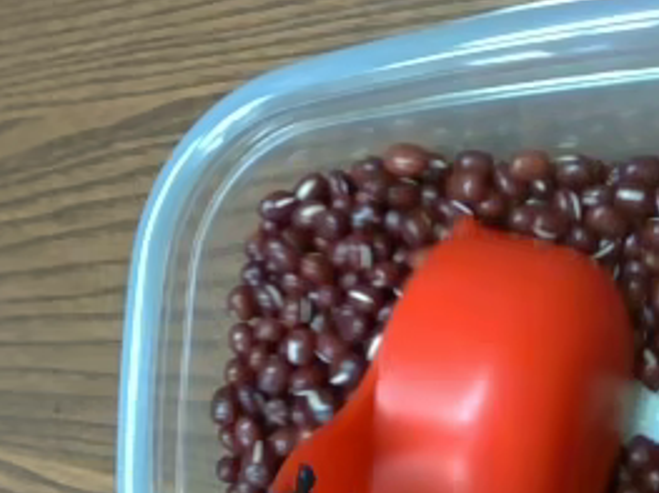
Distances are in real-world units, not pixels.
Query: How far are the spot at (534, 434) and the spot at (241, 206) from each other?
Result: 2.8 inches.
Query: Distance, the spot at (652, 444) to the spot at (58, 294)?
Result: 7.7 inches.
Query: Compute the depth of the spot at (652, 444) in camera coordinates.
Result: 5.7 inches.
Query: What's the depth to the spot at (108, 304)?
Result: 10.2 inches.
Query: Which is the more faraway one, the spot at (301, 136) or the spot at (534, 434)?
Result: The spot at (301, 136).
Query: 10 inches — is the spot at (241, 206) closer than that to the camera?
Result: Yes.
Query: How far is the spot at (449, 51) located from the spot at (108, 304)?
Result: 6.6 inches.
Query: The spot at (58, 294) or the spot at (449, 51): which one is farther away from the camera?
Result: The spot at (58, 294).
